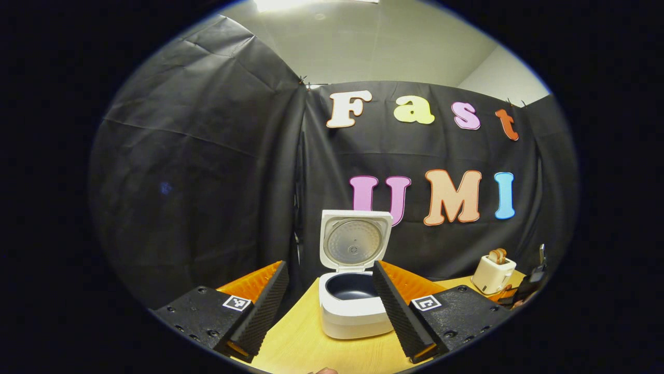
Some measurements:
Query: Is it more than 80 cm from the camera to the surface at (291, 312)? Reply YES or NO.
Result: NO.
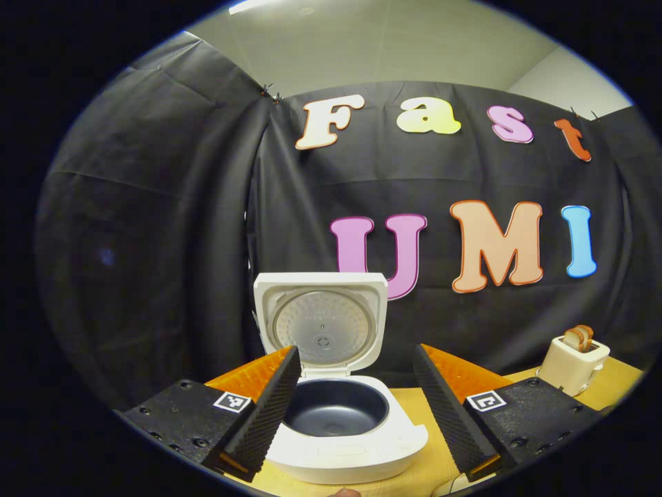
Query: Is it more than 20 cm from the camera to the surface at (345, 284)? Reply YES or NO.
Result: YES.
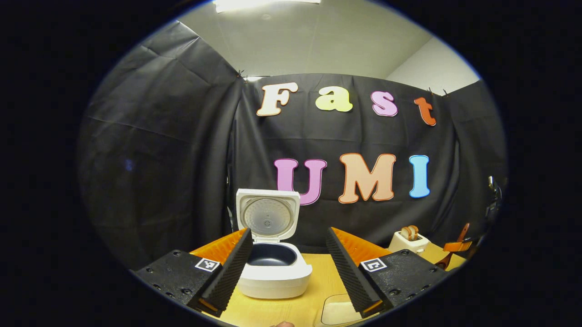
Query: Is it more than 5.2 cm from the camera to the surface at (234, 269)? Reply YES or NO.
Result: YES.
